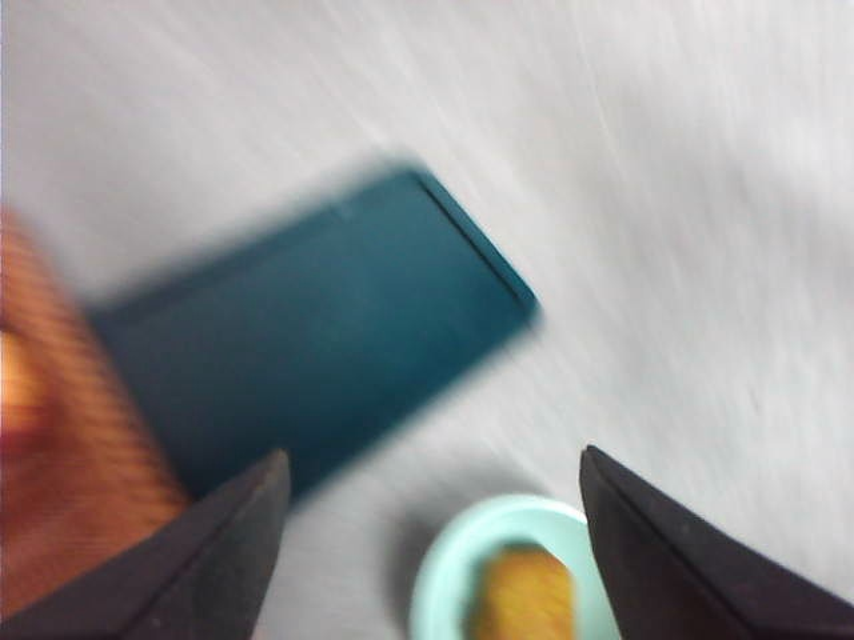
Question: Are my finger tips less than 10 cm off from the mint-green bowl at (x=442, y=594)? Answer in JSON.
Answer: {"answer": false}

